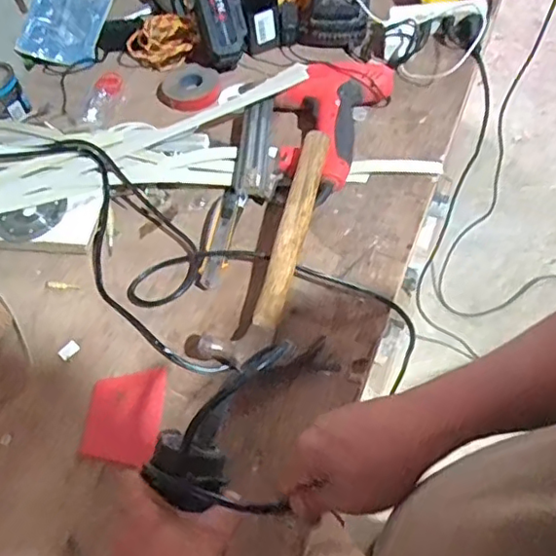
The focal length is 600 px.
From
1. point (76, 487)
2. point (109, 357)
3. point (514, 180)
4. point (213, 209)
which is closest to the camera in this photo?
point (76, 487)

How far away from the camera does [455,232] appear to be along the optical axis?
5.676ft

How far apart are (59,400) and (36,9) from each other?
0.715m

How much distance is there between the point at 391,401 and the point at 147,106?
698 mm

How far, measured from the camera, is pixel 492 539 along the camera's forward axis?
0.924 feet

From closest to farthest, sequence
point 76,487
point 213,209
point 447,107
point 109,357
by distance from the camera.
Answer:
point 76,487, point 109,357, point 213,209, point 447,107

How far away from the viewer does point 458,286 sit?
5.652ft

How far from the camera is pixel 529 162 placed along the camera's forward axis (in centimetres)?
189.1

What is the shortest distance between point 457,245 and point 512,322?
28.3cm

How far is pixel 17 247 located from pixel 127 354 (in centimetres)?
23.0

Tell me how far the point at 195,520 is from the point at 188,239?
40.6 cm

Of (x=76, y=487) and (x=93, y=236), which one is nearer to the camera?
(x=76, y=487)

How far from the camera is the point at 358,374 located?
656 millimetres

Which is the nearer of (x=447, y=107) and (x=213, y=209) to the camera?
(x=213, y=209)

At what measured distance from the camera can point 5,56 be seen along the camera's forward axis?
0.977m

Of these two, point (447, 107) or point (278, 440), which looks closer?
point (278, 440)

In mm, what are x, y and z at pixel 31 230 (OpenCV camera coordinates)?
(-330, -64, 777)

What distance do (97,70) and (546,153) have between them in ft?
4.808

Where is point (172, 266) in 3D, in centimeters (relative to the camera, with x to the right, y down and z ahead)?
(-13.3, -1.5, 74.6)

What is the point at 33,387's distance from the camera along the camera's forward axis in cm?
66.2

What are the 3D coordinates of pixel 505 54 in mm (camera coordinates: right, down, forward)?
(778, -768, 2095)

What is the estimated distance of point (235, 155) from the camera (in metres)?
0.828

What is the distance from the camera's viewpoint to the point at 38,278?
0.745 m
